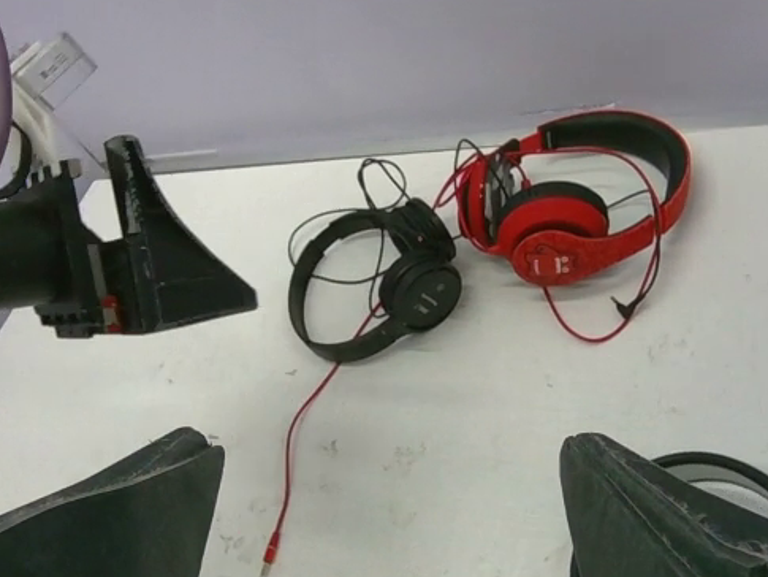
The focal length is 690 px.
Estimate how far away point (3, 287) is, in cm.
34.2
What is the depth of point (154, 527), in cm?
11.2
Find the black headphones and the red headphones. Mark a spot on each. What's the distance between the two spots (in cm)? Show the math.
Black headphones: pixel (422, 278), depth: about 56.3 cm
Red headphones: pixel (537, 225), depth: about 53.1 cm
Difference in the image plane: about 9.6 cm
Depth difference = 56.3 - 53.1 = 3.2 cm
Total distance = sqrt(difference in the image plane^2 + depth difference^2) = sqrt(9.6^2 + 3.2^2) = 10.1 cm
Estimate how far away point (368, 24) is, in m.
0.667
